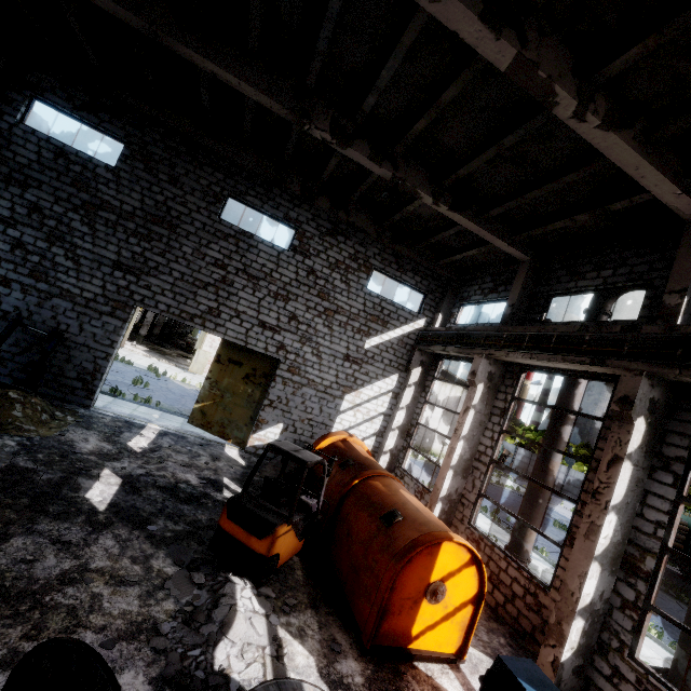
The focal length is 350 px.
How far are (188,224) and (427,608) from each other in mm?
13298

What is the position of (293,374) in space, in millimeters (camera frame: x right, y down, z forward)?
(-2125, 1161, 14023)

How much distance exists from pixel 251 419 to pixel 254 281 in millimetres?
5521

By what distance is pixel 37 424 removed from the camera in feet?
30.5

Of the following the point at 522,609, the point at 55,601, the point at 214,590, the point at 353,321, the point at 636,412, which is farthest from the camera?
the point at 353,321

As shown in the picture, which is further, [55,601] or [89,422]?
[89,422]

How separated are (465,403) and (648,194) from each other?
6.99 m

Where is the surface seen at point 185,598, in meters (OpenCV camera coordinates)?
(-2.59, 4.08, 5.57)

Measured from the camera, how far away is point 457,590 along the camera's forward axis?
21.4 ft

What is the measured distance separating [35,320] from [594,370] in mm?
16425

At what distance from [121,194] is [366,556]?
13411 mm

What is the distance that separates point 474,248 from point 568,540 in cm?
950

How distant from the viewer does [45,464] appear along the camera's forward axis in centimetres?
777

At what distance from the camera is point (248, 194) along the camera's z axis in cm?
1320

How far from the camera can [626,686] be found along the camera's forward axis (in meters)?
6.13

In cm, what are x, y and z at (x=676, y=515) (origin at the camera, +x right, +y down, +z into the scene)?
(612, 315, 639)

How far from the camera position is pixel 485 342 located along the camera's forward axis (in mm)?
11367

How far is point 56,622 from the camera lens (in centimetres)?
444

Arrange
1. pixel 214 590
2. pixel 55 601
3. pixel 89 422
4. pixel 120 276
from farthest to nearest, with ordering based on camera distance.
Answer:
pixel 120 276, pixel 89 422, pixel 214 590, pixel 55 601

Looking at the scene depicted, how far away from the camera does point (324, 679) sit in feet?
16.8

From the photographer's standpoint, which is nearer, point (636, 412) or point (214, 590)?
point (214, 590)

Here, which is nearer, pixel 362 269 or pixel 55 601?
pixel 55 601

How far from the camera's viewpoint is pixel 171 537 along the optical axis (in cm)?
691
